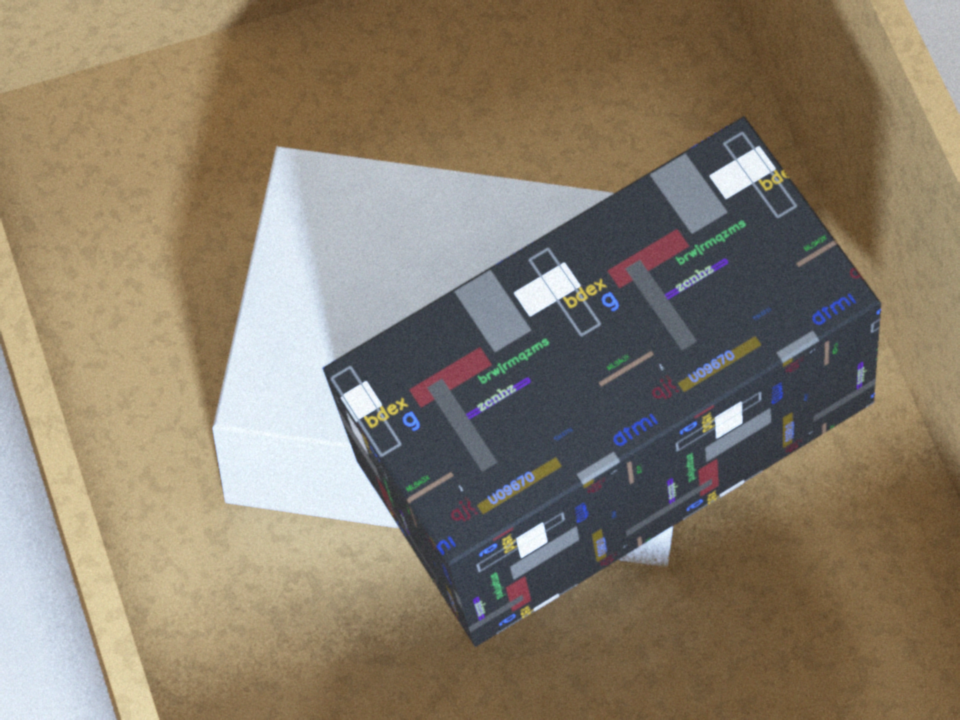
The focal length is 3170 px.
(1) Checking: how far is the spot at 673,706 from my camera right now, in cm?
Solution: 89.5 cm
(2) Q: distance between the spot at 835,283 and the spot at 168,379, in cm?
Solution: 22.9 cm
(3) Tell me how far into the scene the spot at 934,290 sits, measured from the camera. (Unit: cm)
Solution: 88.8 cm
